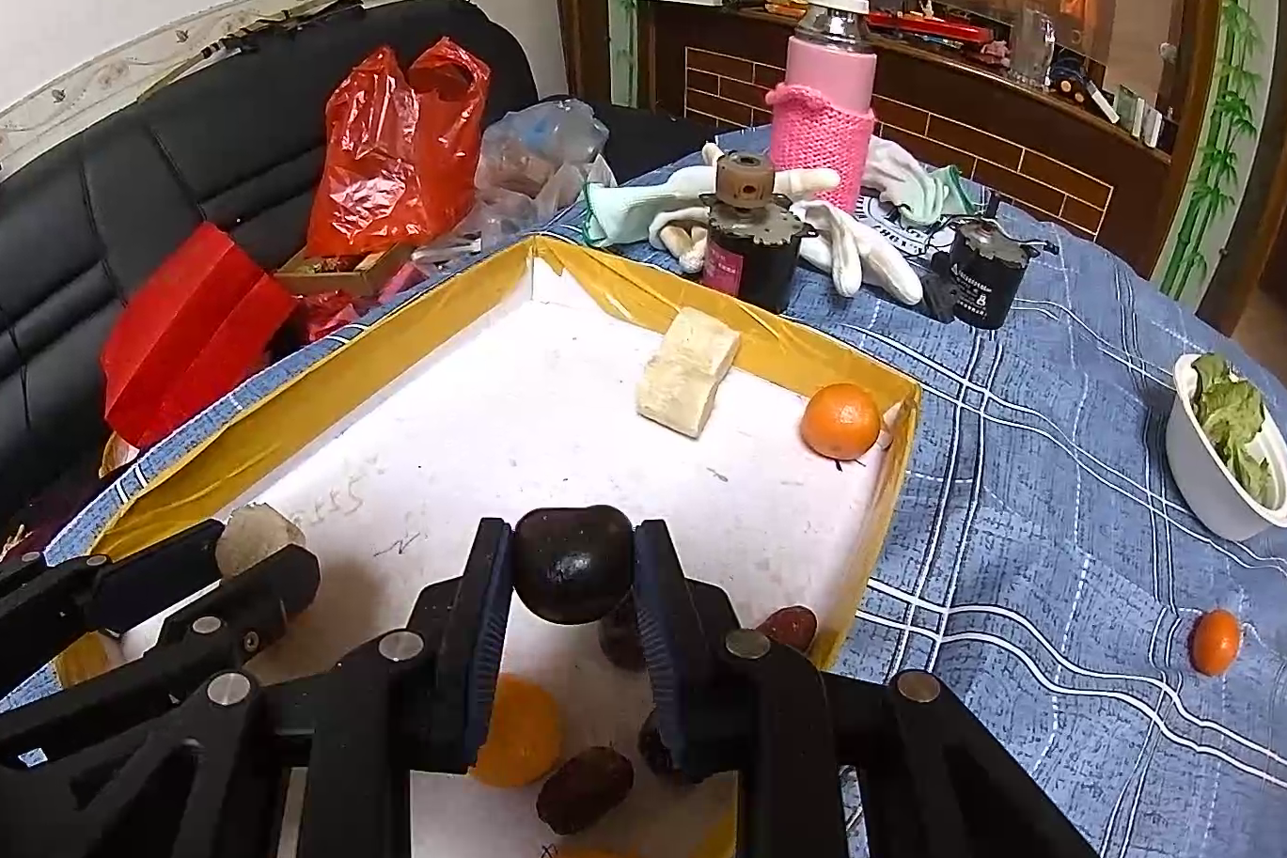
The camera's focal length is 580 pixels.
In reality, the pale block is 1.3 inches wide.
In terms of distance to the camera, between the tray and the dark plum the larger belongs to the tray.
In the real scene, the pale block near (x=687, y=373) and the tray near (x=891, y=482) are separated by 3.9 inches, point to point.
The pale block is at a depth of 9.9 inches.
